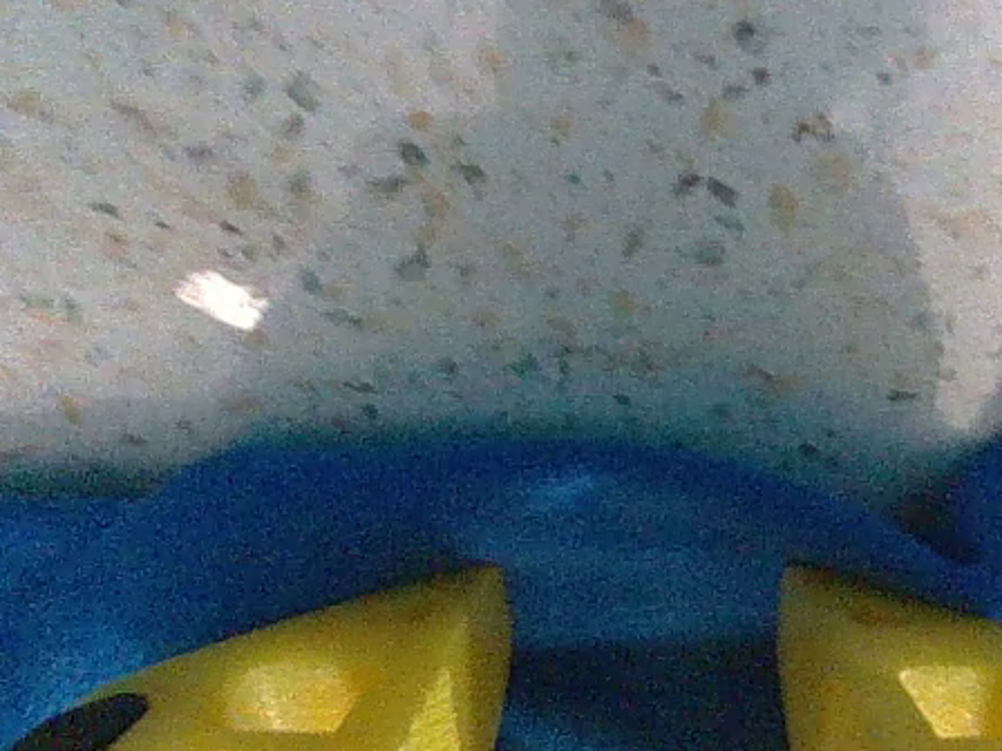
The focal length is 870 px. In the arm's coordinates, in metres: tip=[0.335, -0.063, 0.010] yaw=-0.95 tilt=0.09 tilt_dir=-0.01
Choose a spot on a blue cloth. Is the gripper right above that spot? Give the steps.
Blue cloth: pixel (629, 526)
Going straight down, the gripper lands at: (640, 608)
Gap right in the image: about -0.001 m
Gap up in the image: about 0.014 m
Image right, in the arm's axes = (cos(yaw), sin(yaw)) = (cos(-0.95), sin(-0.95)) = (0.582, -0.813)
Image up, in the arm's axes = (-sin(yaw), cos(yaw)) = (0.813, 0.582)
Move = gap right * image right + gap up * image up = -0.001 * (0.582, -0.813) + 0.014 * (0.813, 0.582) = (0.011, 0.009) m
Target = tip + move = (0.335, -0.063) + (0.011, 0.009) = (0.346, -0.054) m
Distance to move = sqrt(0.011^2 + 0.009^2) = 0.014 m
Lined up (within 0.02 m)? 0.014 < 0.02, so yes
